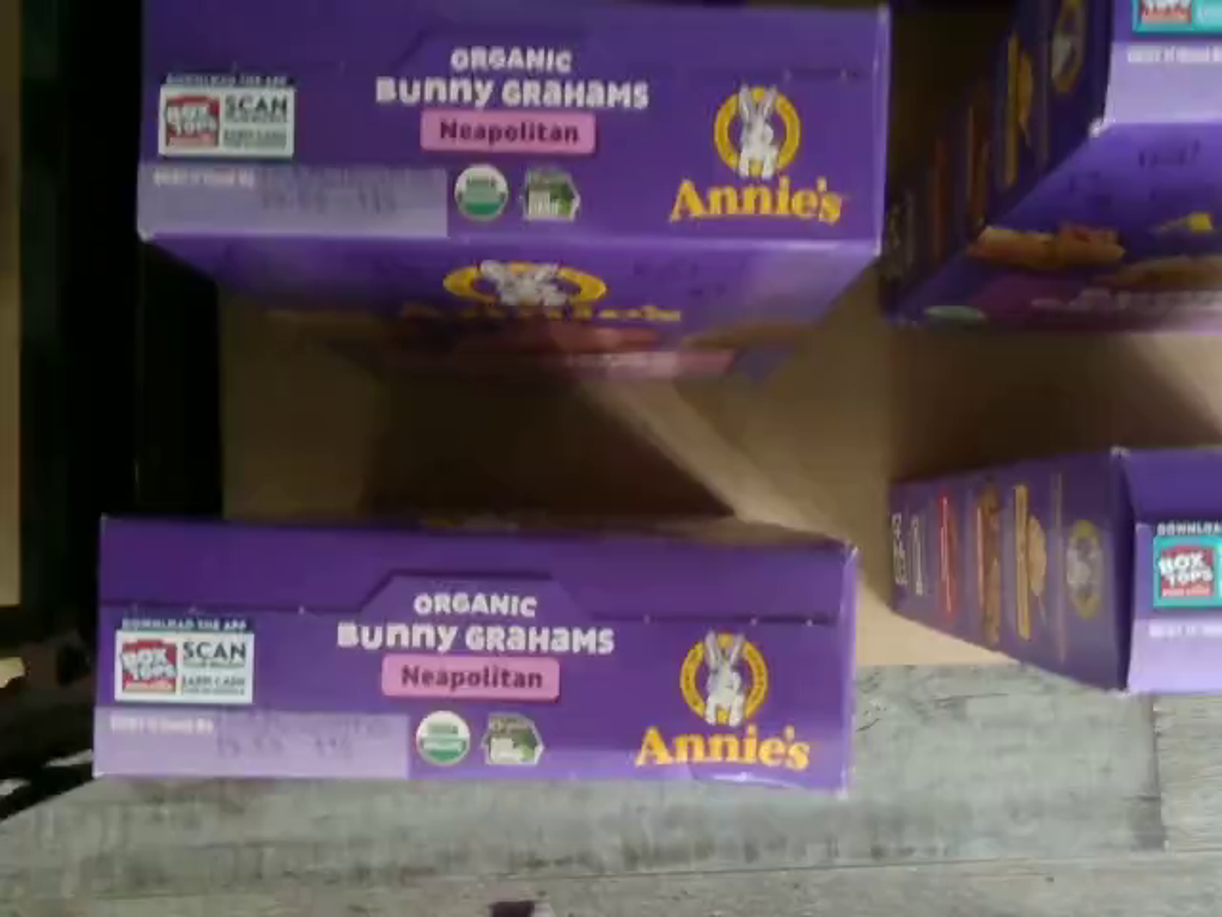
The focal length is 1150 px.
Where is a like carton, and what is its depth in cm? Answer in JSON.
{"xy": [516, 146], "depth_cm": 21.1}
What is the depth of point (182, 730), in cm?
20.7
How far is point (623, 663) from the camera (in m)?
0.205
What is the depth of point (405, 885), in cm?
47.4
